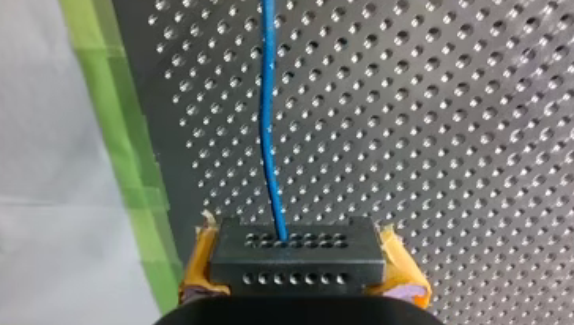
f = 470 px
Q1. Estimate the camera's range to the black connector at [298, 262].
(a) 10.4 cm
(b) 22.6 cm
A1. a

Q2. i need the depth for the perforated table at [439, 119]
(a) 34.8 cm
(b) 54.0 cm
A2. a

Q3. Is the point at [350, 100] in excess of 16 cm from the lens?
(a) Yes
(b) No
A3. a

Q4. is the point at [519, 196] closer than 64 cm to the camera
(a) No
(b) Yes
A4. b

